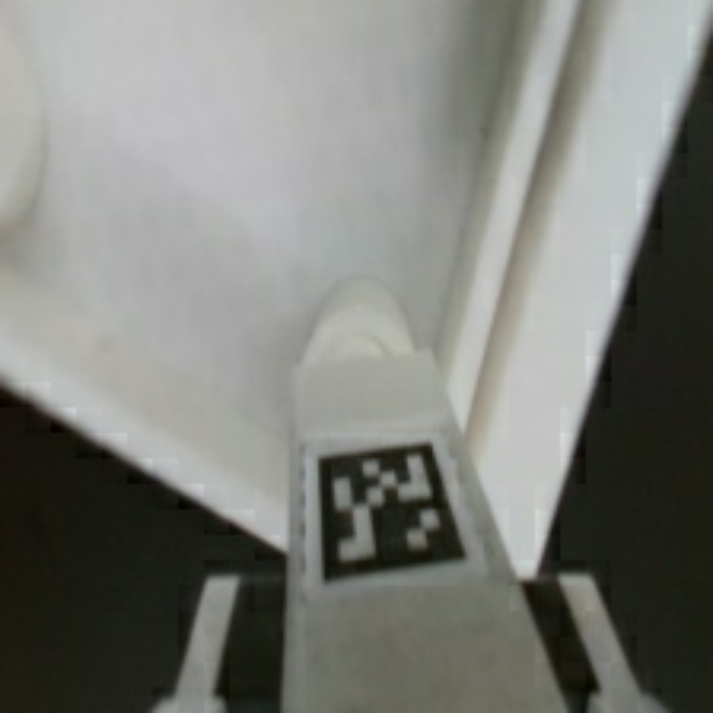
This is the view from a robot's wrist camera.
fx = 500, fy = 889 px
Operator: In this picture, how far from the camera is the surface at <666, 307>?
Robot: 14.8 centimeters.
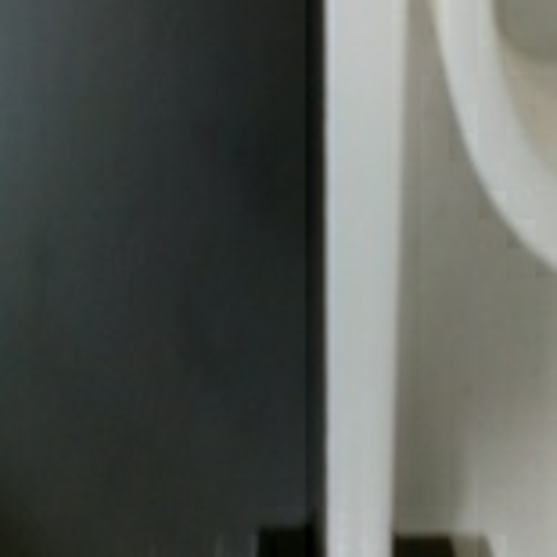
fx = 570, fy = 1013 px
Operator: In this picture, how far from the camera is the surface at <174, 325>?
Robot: 10.9 centimeters.
